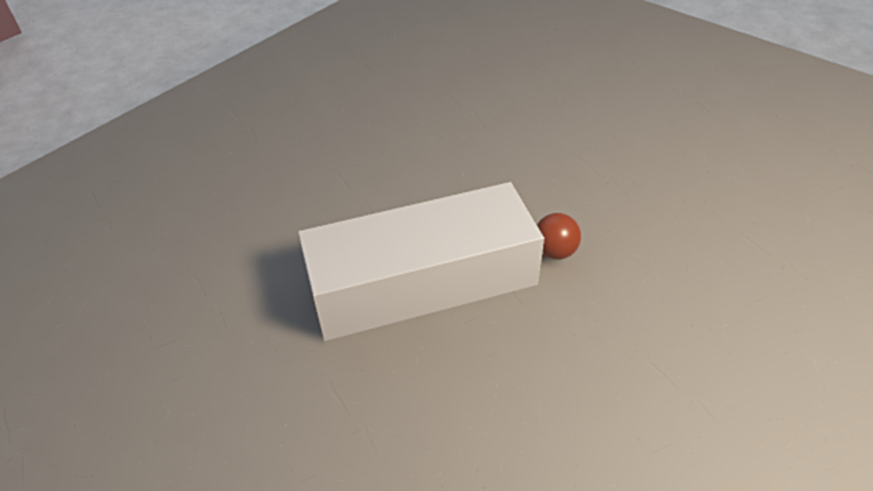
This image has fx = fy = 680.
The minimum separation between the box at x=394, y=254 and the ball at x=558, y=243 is 9 mm.
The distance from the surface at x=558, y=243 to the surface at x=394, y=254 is 148 mm.
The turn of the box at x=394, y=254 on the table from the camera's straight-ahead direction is 74 deg.
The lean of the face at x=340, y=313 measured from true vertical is 0 deg.
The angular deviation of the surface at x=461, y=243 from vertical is 90 deg.
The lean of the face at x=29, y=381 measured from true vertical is 90 deg.
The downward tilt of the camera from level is 47 deg.
